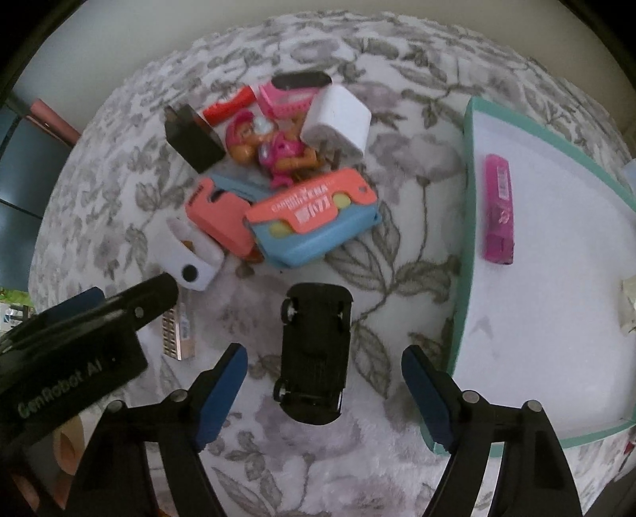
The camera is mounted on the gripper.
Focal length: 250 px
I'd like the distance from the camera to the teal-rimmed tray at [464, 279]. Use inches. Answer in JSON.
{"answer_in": 5}
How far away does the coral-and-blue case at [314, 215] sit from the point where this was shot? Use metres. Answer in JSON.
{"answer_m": 0.12}
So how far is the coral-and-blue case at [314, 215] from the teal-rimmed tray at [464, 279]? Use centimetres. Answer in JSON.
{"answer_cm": 9}
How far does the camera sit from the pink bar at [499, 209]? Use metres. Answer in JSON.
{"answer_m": 0.12}
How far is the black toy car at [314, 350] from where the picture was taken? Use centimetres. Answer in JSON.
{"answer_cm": 12}
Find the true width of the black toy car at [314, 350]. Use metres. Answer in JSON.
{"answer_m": 0.03}
